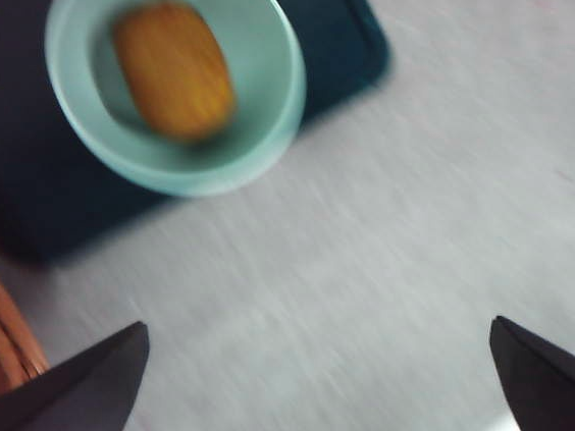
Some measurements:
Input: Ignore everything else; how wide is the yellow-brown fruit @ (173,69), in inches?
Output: 2.2 in wide.
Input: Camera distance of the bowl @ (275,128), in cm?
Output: 26.1 cm from the camera.
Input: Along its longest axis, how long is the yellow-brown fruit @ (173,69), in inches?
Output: I'd say 3.1 in.
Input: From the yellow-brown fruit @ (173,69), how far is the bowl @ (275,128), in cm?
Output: 6.2 cm or so.
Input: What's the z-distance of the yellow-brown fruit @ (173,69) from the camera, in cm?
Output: Estimated at 25.0 cm.
